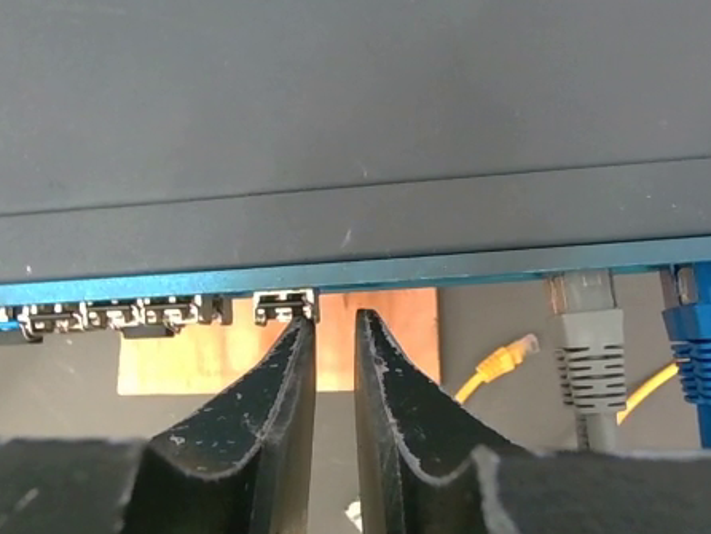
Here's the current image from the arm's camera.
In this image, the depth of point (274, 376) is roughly 100 millimetres.
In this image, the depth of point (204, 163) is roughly 137 millimetres.
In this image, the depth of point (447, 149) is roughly 131 millimetres.
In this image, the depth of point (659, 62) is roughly 127 millimetres.
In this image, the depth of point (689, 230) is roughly 123 millimetres.
